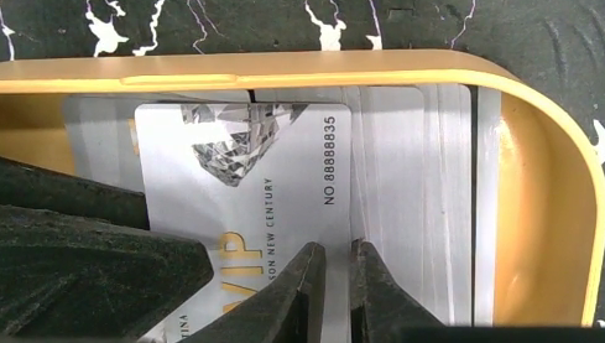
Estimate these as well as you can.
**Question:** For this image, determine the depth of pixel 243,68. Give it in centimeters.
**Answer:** Around 12.3cm

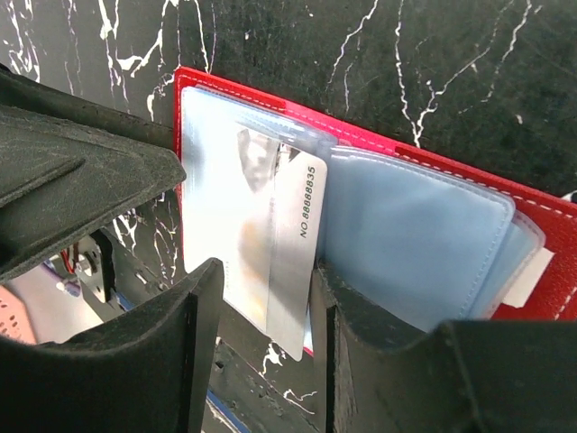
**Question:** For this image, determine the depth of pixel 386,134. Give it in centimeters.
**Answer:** Around 11.8cm

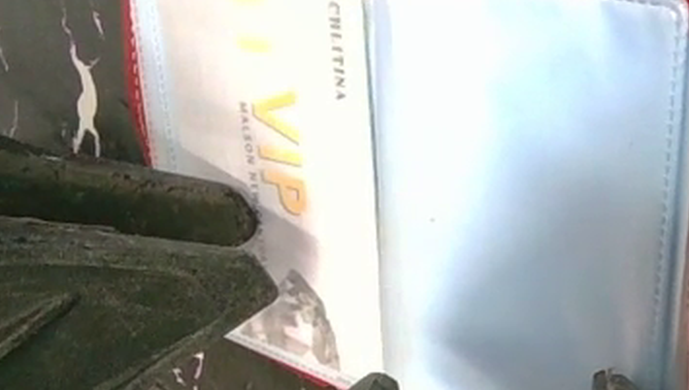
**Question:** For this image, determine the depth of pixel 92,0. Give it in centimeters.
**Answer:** Around 23.0cm

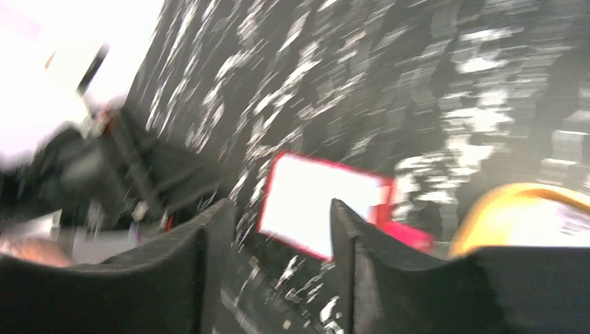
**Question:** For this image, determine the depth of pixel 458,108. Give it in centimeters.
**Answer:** Around 28.3cm

